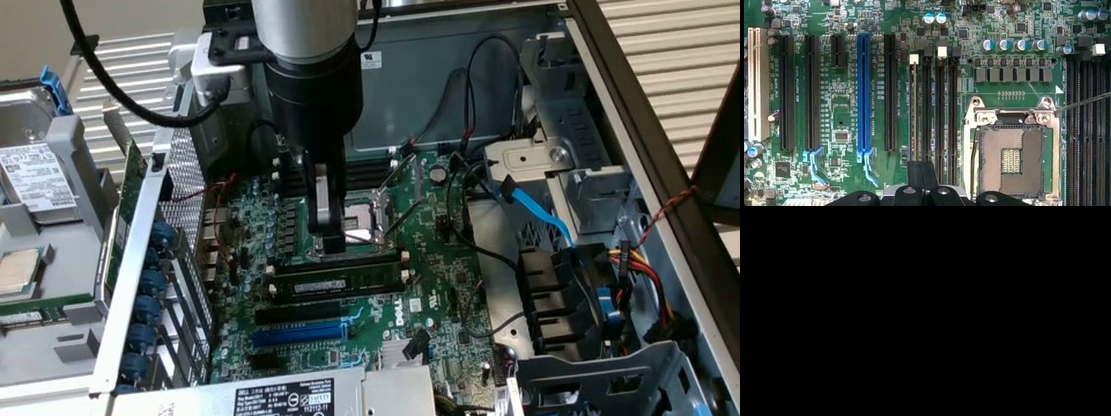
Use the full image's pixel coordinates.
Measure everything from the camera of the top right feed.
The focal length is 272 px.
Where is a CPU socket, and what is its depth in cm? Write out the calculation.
Position in the image: (1010, 159)
Edge pixels: (963, 153), (1059, 153)
Span in pixels = 1059 − 963 = 96 px
True span ≈ 7.7 cm
Depth = focal length × true span / span in pixels = 272 × 7.7 / 96 = 21.8 cm
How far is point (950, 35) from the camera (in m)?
0.216
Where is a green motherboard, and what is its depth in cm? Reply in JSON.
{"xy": [844, 125], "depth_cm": 21.7}
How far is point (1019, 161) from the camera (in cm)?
21.6
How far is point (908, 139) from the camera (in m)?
0.216
